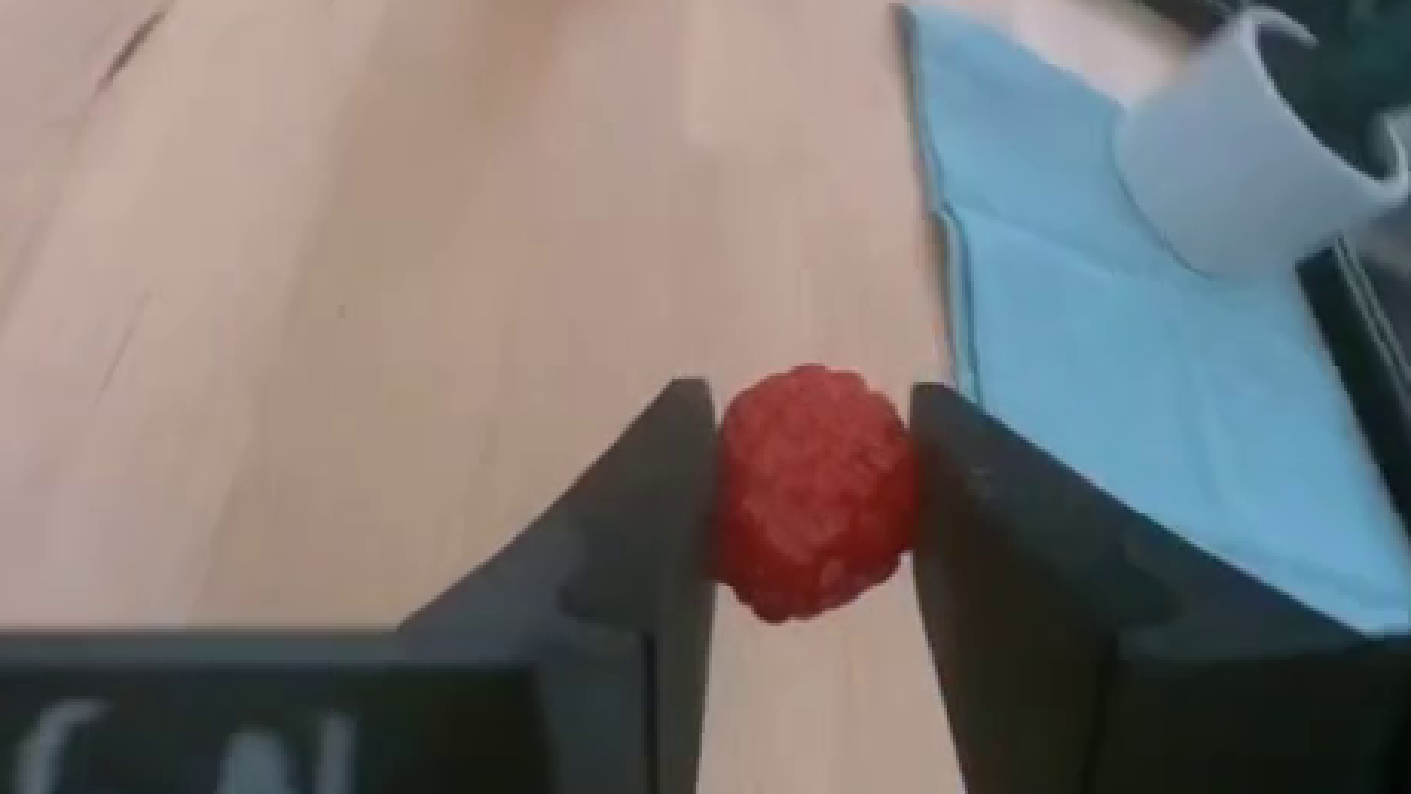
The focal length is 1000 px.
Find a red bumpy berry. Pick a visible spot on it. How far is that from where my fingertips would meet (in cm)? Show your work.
Where the fingertips would meet: pixel (815, 444), depth ≈ 10.9 cm
Red bumpy berry: pixel (816, 447), depth ≈ 10.2 cm
Ahead = object depth - fingertip depth = 10.2 - 10.9 = -0.7 cm
Right of the fingertips ≈ -0.1 cm
Down from the fingertips ≈ -0.1 cm
Distance = sqrt(ahead^2 + right^2 + down^2) = sqrt((-0.7)^2 + (-0.1)^2 + (-0.1)^2) = 0.7 cm
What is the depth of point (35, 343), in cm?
18.9
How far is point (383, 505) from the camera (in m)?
0.207
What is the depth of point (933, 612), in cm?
9.4
